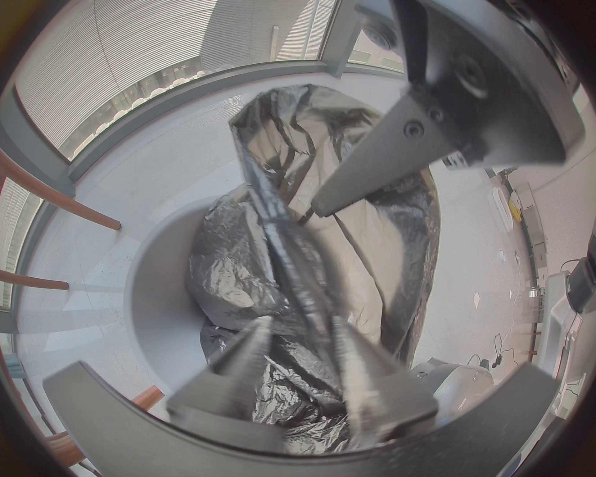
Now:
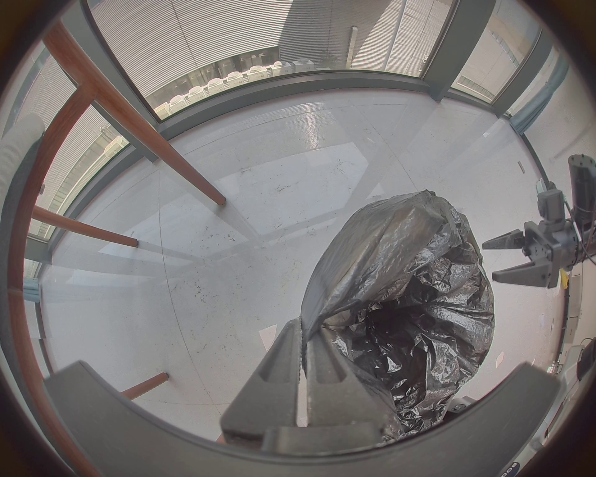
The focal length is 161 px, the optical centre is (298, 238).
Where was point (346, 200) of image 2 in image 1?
[224, 193]
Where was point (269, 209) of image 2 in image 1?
[155, 221]
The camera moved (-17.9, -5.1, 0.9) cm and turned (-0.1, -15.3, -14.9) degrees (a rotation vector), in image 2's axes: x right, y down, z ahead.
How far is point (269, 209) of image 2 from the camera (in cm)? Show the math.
Match in image 1: (155, 221)
Lens distortion: too large to triangulate
Depth ≈ 41.5 cm
